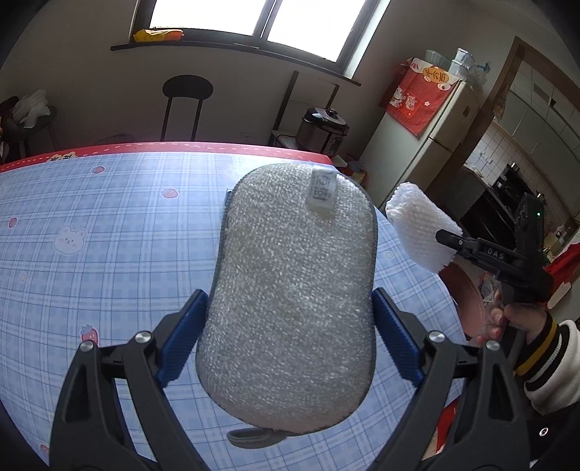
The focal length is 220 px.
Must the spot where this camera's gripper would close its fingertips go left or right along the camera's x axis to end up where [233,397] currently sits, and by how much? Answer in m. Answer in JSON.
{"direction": "left", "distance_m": 0.023}

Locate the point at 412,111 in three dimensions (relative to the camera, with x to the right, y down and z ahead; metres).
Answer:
(0.862, -0.862, 1.234)

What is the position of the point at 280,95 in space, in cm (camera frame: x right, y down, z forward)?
(-6.0, -85.1, 119.6)

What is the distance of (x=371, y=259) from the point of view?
0.107m

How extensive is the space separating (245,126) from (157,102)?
581 millimetres

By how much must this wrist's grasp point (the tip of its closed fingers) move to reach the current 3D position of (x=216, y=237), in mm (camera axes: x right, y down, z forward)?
(-103, -28, 173)

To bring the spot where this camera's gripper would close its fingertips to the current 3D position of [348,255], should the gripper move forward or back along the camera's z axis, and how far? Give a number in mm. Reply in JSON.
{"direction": "back", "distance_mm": 28}

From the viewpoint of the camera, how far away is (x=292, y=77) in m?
1.117

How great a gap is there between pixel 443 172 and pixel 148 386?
7.098ft

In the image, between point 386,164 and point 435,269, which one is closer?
point 435,269

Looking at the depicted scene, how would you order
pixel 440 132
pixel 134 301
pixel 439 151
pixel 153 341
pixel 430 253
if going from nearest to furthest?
pixel 153 341 → pixel 134 301 → pixel 430 253 → pixel 440 132 → pixel 439 151

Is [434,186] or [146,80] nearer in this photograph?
[146,80]

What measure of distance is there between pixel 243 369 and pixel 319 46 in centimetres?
172.3

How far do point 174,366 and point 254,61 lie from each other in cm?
133.0

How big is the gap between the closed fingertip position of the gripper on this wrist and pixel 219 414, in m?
0.164

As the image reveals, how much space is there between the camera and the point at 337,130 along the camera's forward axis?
1116mm

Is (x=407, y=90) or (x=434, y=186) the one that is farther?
(x=434, y=186)

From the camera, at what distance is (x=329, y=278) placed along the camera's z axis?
9.6 cm

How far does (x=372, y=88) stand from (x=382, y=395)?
1834 mm

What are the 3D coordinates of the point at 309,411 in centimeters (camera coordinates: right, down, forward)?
(0.8, 7.3, 6.9)

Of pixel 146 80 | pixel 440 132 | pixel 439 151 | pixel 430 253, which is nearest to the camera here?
pixel 430 253

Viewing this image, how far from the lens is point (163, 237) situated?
0.272 metres

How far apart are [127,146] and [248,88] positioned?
95.5 centimetres

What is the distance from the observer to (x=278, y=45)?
100.6cm

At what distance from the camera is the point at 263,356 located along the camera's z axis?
80 millimetres

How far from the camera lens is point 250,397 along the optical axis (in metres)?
0.071

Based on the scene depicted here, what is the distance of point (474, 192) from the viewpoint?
7.570 ft
